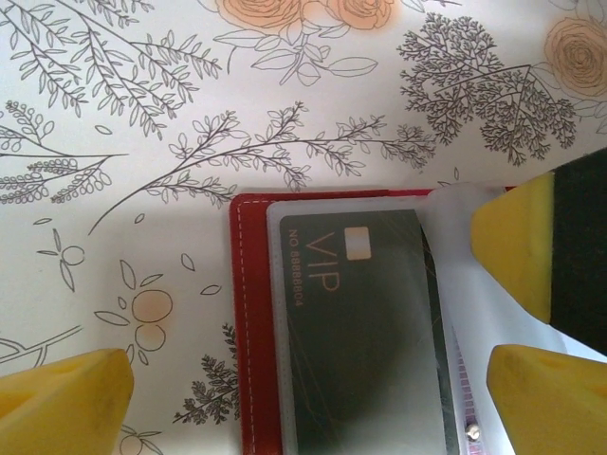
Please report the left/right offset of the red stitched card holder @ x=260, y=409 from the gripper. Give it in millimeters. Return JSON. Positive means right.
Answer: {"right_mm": -17}
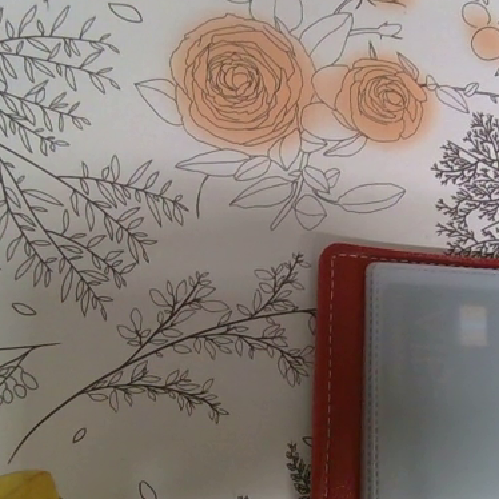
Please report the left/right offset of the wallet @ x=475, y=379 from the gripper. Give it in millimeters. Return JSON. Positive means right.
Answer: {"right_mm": 45}
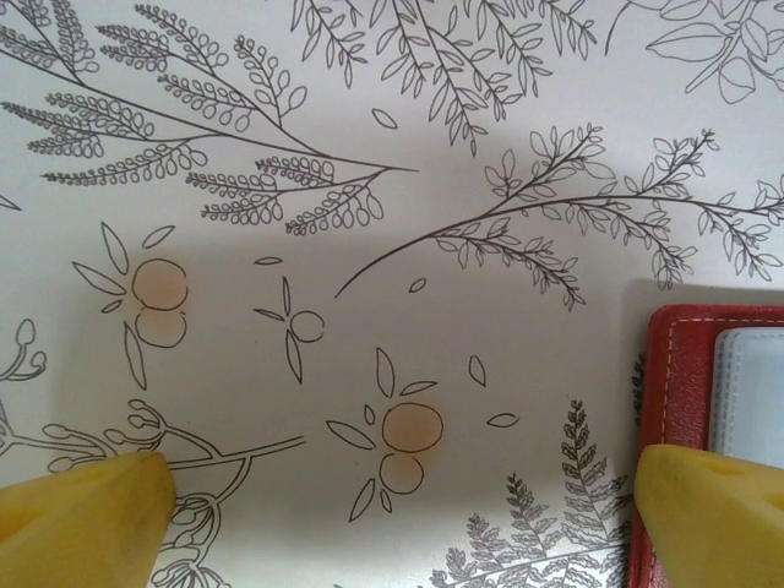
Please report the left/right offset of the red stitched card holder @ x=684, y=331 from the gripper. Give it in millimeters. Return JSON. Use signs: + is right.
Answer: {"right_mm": 59}
